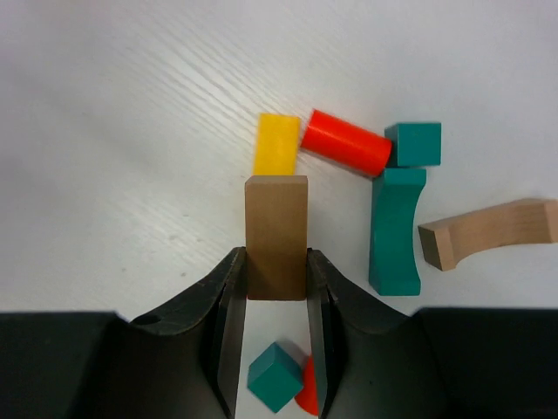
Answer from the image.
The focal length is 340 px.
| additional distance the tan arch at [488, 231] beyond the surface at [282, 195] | 0.082 m |
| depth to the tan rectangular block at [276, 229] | 0.133 m |
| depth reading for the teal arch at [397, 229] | 0.210 m |
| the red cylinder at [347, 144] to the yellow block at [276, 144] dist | 0.041 m |
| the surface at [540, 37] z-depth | 0.211 m |
